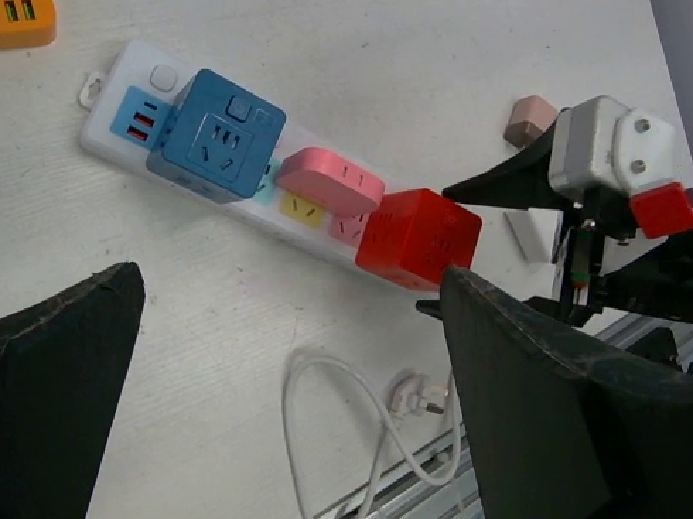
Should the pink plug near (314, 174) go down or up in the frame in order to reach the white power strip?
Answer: up
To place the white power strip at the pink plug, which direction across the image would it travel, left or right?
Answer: right
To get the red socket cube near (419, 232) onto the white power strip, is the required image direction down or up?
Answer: up
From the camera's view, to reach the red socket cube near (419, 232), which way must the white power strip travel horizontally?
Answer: right
